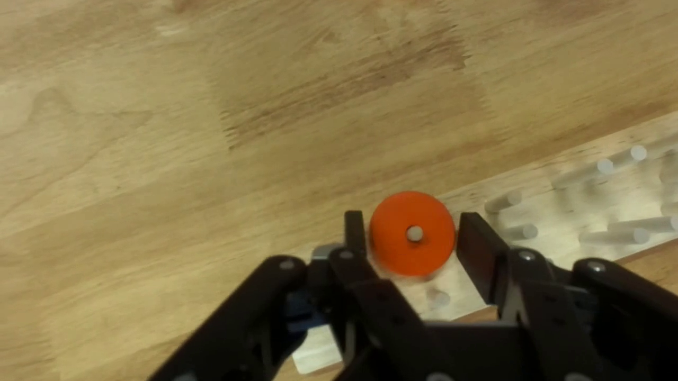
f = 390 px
The distance from the camera to the spot at (269, 35) is 0.211 m.
Along the camera's viewing axis, the spot at (311, 112) is 0.202 m out.
In this image, the depth of the spot at (411, 316) is roughly 0.090 m.
The camera is separated from the spot at (139, 177) by 0.198 m.
When the spot at (431, 205) and the spot at (376, 70) are compared by camera distance, the farther is the spot at (376, 70).
